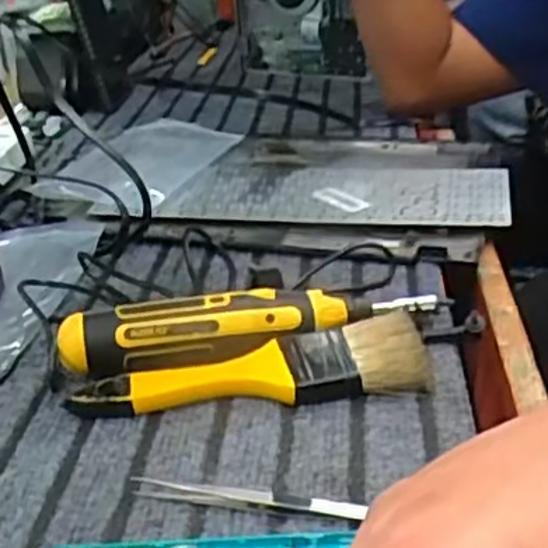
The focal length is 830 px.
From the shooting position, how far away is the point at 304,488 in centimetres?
38.3

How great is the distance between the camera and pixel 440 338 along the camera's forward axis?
1.588 ft

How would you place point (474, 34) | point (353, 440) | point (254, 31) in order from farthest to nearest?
point (254, 31) > point (474, 34) > point (353, 440)

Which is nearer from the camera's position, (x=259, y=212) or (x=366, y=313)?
(x=366, y=313)

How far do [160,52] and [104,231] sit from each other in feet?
1.949

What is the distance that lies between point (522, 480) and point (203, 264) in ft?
1.229

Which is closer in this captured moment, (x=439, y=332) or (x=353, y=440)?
(x=353, y=440)

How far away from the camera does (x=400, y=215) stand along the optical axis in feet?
2.003

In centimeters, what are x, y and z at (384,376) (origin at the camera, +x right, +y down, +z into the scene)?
(5.8, 5.3, 43.5)

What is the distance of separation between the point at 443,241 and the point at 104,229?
0.253m

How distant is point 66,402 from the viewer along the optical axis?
0.442 metres

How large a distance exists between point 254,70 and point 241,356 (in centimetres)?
69.6

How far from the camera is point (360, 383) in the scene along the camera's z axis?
434mm

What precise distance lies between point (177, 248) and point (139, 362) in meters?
0.163

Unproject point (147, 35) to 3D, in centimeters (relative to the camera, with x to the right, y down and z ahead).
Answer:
(-17.7, -33.4, 114.6)

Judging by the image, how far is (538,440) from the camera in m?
0.251

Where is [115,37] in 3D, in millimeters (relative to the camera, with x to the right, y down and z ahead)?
(-217, -325, 1121)

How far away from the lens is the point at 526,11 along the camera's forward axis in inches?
31.03

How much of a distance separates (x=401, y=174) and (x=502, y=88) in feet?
0.701

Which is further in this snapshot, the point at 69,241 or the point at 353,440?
the point at 69,241

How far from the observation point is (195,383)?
441mm

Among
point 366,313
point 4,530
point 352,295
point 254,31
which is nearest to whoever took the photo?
point 4,530

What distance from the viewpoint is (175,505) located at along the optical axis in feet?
1.230
